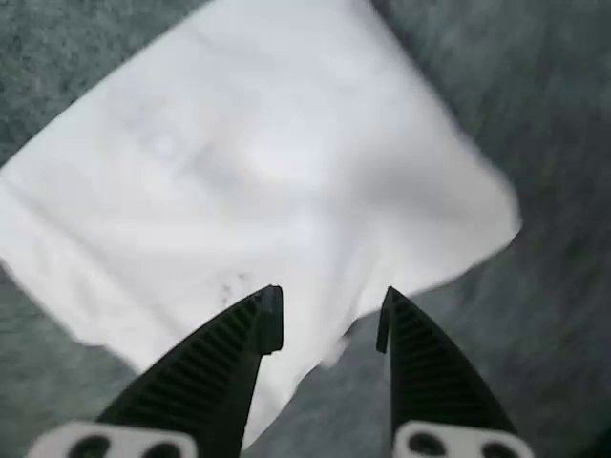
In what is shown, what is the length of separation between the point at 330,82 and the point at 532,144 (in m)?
0.09

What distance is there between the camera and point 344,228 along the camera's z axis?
0.19m

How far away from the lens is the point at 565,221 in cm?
19.2

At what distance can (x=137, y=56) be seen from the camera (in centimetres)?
17.7

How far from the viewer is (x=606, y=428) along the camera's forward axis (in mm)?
220

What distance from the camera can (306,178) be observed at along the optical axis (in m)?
0.19

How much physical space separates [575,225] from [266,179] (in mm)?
137

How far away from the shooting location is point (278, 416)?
0.711 feet

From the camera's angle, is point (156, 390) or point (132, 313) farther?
point (132, 313)

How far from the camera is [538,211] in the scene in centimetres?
19.1

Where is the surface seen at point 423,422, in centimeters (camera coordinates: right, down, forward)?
(2.2, 3.6, 7.9)

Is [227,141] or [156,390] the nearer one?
[156,390]

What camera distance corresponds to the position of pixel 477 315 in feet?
0.67

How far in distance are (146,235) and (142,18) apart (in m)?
0.09

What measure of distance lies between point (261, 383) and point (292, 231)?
78mm

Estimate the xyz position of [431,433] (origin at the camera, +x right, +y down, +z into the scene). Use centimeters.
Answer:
(2.2, 3.5, 7.3)

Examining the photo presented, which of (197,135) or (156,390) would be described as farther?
(197,135)

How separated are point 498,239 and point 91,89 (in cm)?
18.7

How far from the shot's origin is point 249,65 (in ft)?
0.58

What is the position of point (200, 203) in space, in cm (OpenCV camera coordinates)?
(-4.4, -0.9, 19.2)

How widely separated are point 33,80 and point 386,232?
162 millimetres
